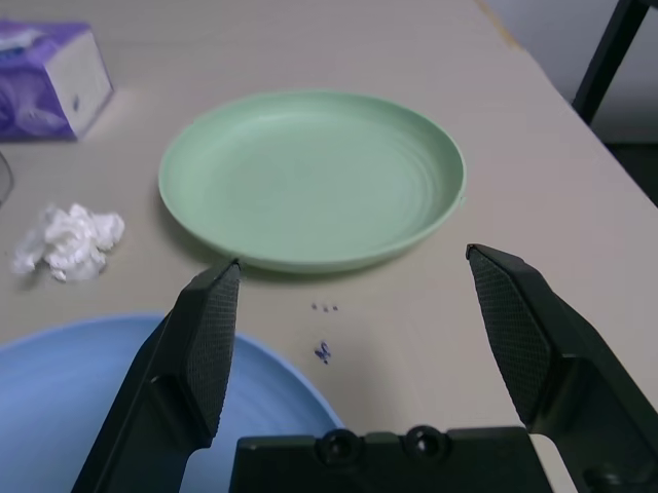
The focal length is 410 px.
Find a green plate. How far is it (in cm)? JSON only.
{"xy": [293, 182], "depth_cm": 27.6}
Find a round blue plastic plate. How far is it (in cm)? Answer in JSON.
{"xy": [63, 374], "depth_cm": 17.8}
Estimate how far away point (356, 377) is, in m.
0.186
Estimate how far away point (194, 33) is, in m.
0.491
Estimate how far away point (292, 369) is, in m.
0.170
